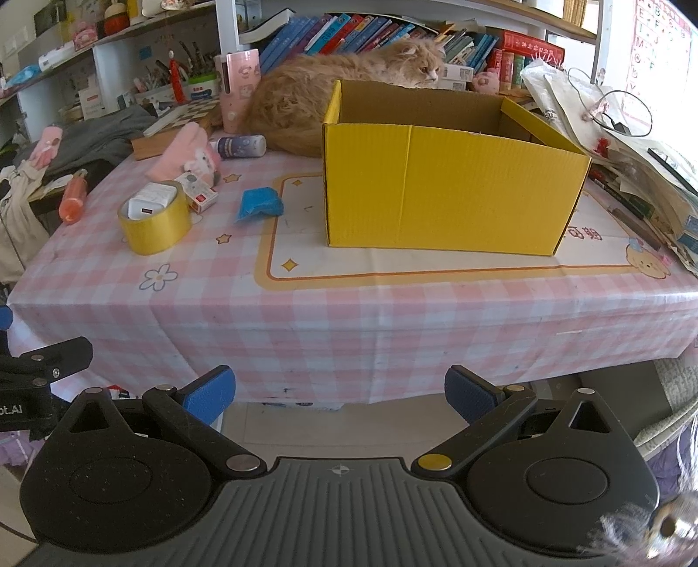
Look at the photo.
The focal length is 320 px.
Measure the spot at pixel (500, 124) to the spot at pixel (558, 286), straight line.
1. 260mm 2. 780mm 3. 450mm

1

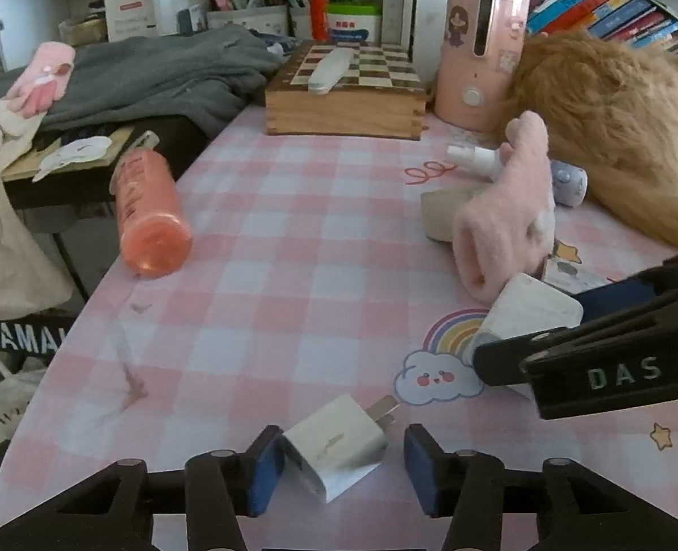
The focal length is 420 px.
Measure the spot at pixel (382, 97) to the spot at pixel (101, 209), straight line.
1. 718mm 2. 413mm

1

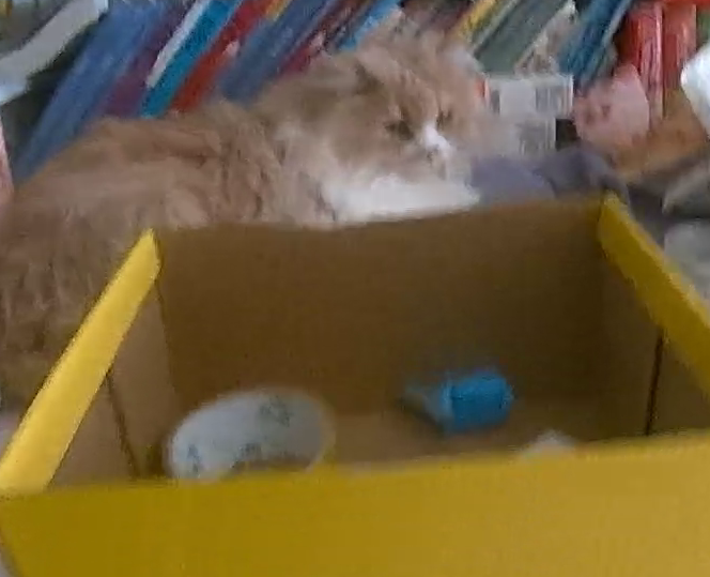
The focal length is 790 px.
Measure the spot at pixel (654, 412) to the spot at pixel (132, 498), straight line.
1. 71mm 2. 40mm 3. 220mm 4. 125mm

3

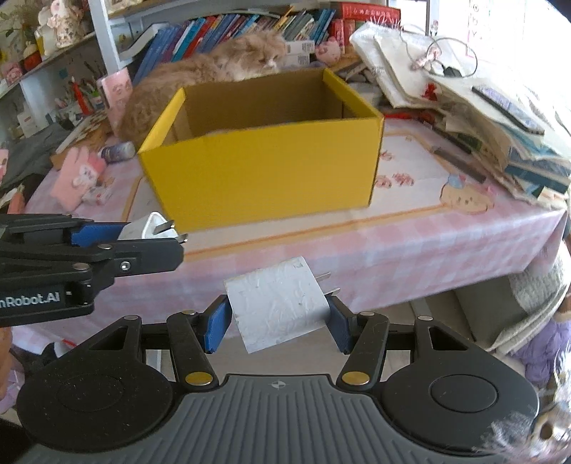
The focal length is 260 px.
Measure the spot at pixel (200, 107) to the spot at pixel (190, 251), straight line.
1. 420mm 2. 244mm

2

